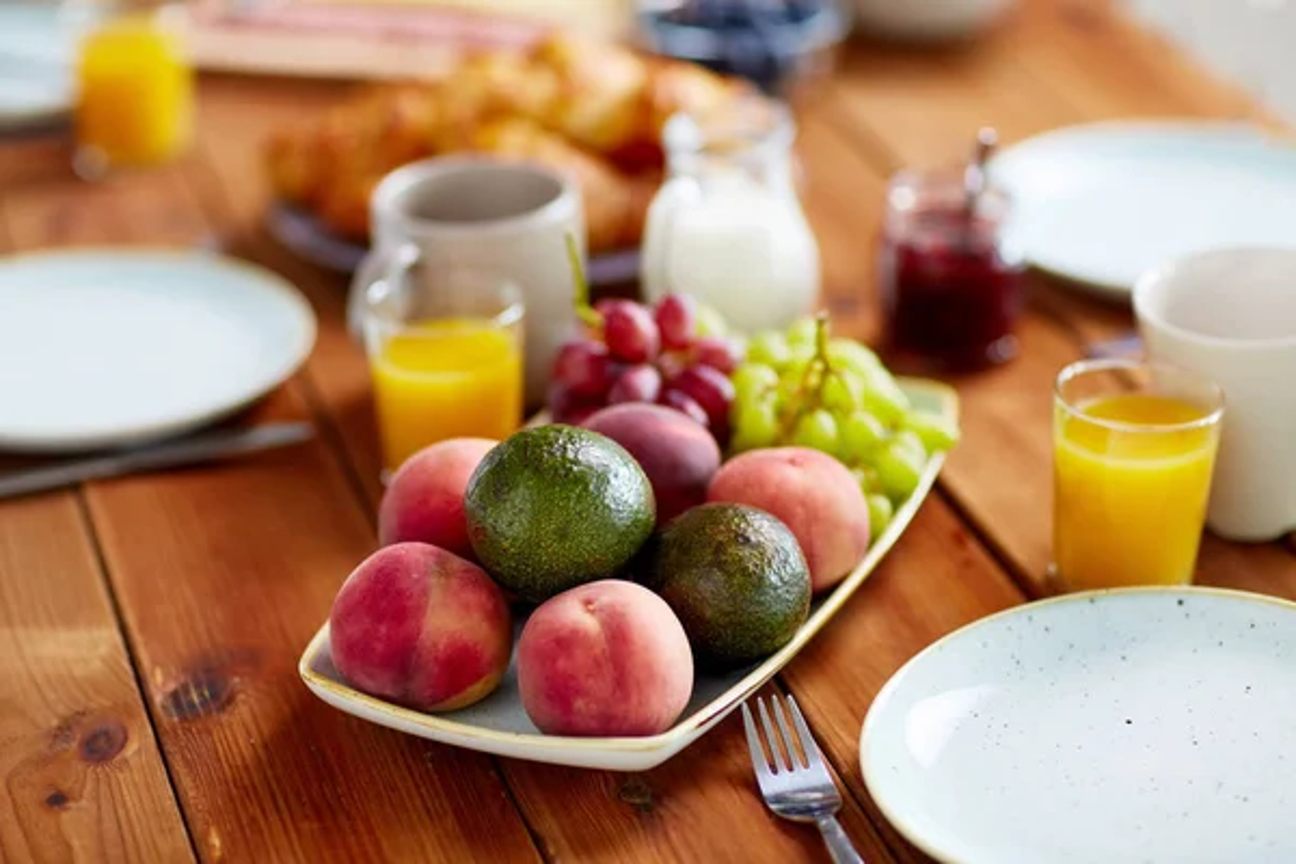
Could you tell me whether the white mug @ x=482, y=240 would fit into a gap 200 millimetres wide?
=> Yes
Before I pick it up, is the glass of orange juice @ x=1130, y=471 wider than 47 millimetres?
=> Yes
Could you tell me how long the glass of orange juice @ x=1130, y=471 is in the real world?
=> Approx. 92 millimetres
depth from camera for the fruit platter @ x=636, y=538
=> Approx. 1004 millimetres
